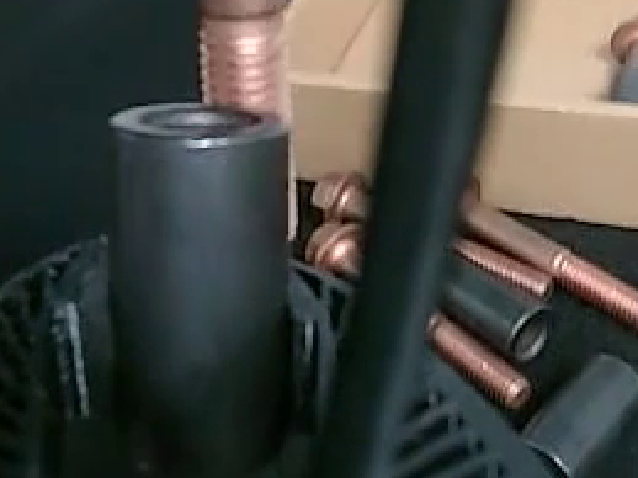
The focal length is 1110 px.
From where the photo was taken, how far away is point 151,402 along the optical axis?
11.1 cm

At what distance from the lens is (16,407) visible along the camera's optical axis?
3.95 inches

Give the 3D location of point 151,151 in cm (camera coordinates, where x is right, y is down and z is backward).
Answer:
(-1.5, -0.8, -10.1)

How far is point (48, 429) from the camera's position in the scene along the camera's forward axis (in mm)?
101

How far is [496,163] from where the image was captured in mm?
314

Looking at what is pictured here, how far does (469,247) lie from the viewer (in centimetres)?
30.1

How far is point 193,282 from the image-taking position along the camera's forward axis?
105 millimetres

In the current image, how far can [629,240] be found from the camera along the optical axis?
1.026 ft

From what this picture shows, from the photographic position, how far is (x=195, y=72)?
405 mm

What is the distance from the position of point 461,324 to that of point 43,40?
0.233m

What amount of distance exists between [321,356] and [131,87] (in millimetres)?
305

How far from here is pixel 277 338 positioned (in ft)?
0.367

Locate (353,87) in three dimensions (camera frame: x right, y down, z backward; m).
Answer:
(0.010, -0.043, -0.317)

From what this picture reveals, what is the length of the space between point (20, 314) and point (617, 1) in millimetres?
339

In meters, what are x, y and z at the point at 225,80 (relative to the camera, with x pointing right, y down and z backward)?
(-0.010, -0.016, -0.113)
